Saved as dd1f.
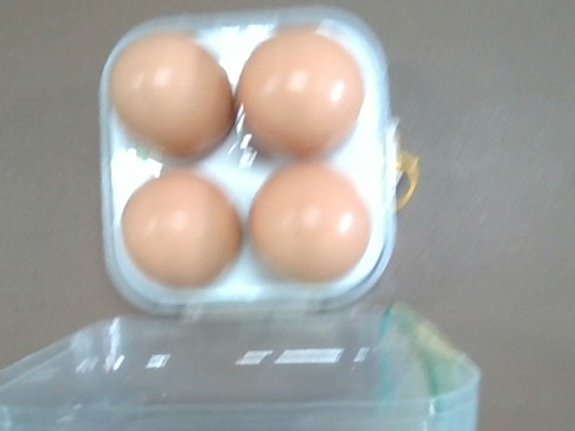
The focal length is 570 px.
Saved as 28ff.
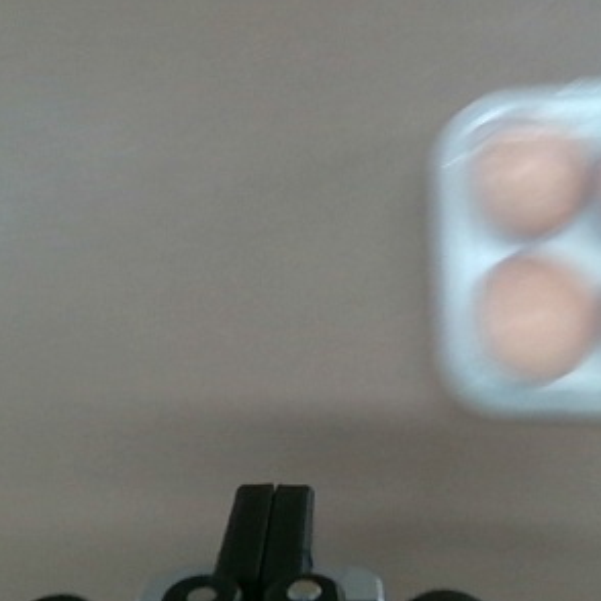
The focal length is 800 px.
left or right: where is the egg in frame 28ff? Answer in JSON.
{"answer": "right"}
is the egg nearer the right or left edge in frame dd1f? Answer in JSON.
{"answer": "left"}
